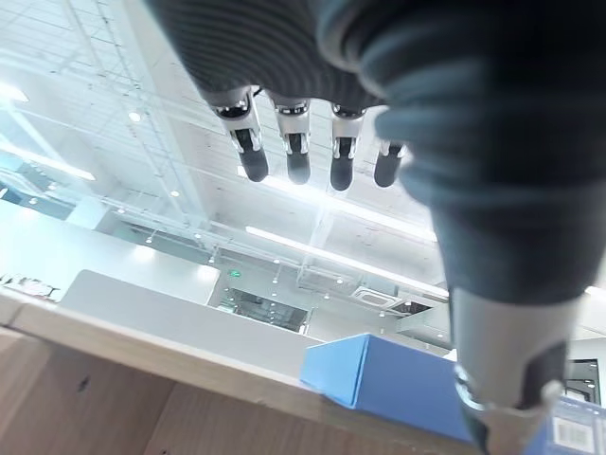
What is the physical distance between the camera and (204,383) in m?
0.18

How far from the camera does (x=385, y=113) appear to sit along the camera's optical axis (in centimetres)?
6.6

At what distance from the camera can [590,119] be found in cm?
4.6

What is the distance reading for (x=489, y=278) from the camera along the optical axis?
0.06 metres

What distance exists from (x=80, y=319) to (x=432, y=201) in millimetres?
204

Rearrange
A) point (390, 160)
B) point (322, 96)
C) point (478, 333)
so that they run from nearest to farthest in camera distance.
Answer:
1. point (478, 333)
2. point (322, 96)
3. point (390, 160)

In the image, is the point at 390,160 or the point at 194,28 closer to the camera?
the point at 194,28

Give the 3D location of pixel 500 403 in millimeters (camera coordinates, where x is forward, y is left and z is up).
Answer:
(77, -49, -41)

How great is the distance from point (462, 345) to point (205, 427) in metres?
0.45

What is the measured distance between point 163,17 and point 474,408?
131mm

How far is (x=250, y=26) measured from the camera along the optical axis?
0.07 metres

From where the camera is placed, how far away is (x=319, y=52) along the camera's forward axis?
2.98 inches

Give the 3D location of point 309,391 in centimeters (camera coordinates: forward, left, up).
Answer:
(18.7, 0.0, -9.1)

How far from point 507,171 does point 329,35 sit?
0.04 meters

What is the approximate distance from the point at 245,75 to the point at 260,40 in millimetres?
14

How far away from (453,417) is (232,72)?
0.707ft

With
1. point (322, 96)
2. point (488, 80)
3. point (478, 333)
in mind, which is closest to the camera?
point (488, 80)

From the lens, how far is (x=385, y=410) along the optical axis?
16.6cm

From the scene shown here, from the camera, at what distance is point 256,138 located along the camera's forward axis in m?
0.17

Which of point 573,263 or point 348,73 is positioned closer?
point 573,263

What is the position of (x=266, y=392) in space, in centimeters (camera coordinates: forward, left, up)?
(17.9, 2.6, -8.8)

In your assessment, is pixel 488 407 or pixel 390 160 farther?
pixel 390 160

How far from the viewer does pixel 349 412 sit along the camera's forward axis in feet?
0.60
